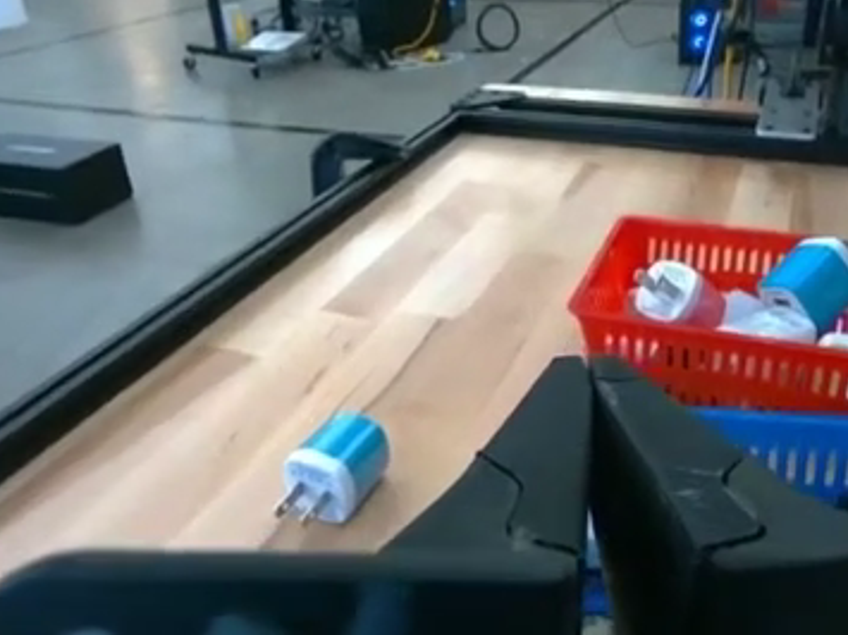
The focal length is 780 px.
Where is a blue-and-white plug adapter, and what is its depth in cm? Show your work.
Pixel: (335, 466)
Edges: (294, 512), (378, 428)
Apparent size = sqrt((378 - 294)**2 + (512 - 428)**2) = 119 px
Real size ~ 4.8 cm
Distance = focal length * real size / apparent size = 780 * 4.8 / 119 = 31.5 cm
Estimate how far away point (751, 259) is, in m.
0.422
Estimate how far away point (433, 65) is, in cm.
413.1
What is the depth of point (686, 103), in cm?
75.6
